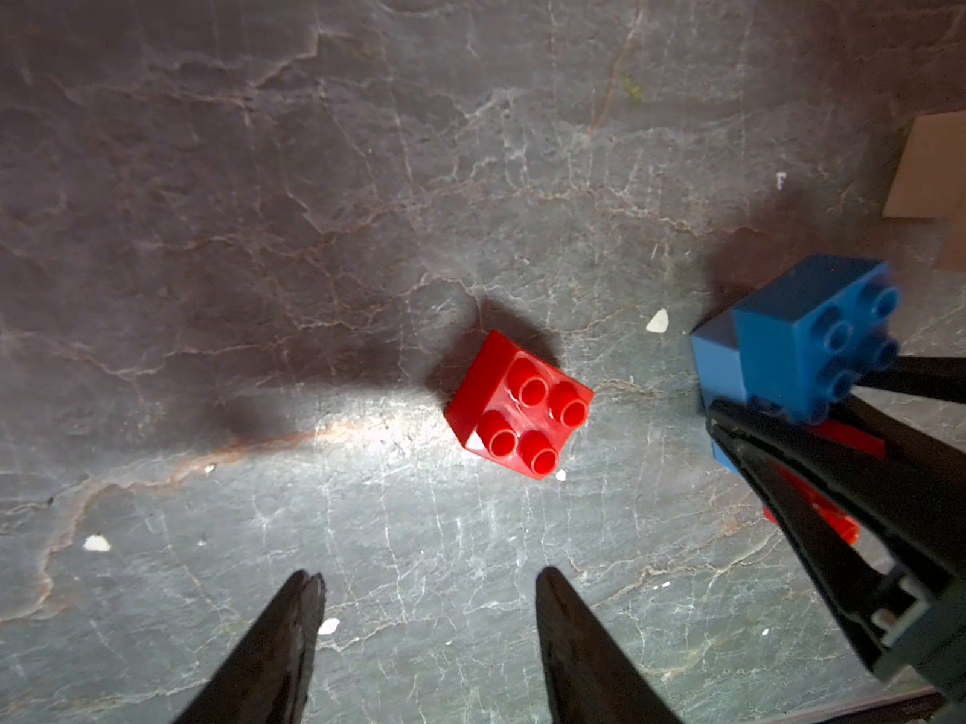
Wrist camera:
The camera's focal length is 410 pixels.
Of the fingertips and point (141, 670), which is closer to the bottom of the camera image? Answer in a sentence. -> Point (141, 670) is closer to the bottom edge than the fingertips.
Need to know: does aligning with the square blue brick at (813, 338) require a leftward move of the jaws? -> no
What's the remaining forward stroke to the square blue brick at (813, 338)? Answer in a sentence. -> Moving straight along its axis, the tool tip reaches the level of the square blue brick at (813, 338) after 44 mm.
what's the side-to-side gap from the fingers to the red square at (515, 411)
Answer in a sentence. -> The arm's lateral step to align the jaws with the red square at (515, 411) is 26 mm right.
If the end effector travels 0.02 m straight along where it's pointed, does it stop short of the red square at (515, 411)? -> yes
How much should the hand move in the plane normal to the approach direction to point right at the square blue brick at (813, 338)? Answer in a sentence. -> To center the square blue brick at (813, 338) on the tool axis, the gripper moves 111 mm right and 41 mm up.
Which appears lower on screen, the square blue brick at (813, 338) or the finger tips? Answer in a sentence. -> The finger tips are lower in the photo.
